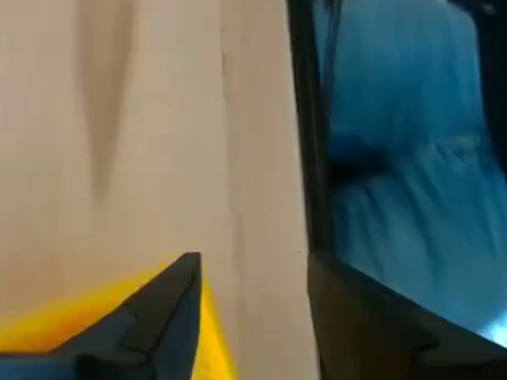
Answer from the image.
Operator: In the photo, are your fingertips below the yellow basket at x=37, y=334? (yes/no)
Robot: No.
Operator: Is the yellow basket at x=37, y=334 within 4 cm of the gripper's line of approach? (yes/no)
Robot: No.
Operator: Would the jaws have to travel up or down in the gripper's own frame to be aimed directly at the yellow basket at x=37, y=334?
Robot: down
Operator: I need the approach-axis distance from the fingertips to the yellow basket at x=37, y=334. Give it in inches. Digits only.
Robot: 1.7
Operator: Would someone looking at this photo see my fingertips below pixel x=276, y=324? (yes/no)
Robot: No.
